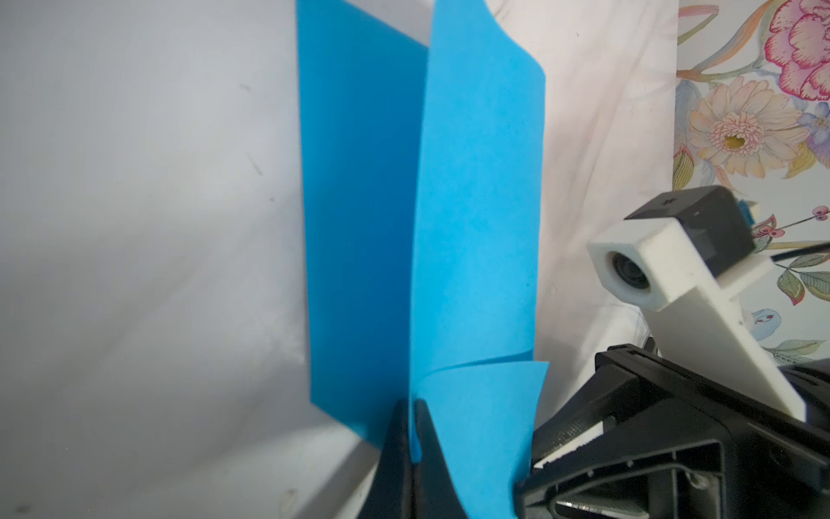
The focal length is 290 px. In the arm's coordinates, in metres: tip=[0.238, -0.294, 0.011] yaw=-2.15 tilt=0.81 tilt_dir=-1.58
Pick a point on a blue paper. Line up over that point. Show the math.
Blue paper: pixel (482, 401)
Spot straight below the gripper: (399, 414)
Gap right in the picture ≈ 0.030 m
Gap up in the picture ≈ -0.003 m
Picture right, in the arm's axes = (cos(yaw), sin(yaw)) = (cos(-2.15), sin(-2.15)) = (-0.547, -0.837)
Picture up, in the arm's axes = (-sin(yaw), cos(yaw)) = (0.837, -0.547)
Move = gap right * picture right + gap up * picture up = 0.030 * (-0.547, -0.837) + (-0.003) * (0.837, -0.547) = (-0.019, -0.023) m
Goal = tip + move = (0.238, -0.294) + (-0.019, -0.023) = (0.219, -0.317) m
Length of the move = sqrt((-0.019)^2 + (-0.023)^2) = 0.030 m
Already lined up (within 0.02 m)? 0.030 >= 0.02, so no
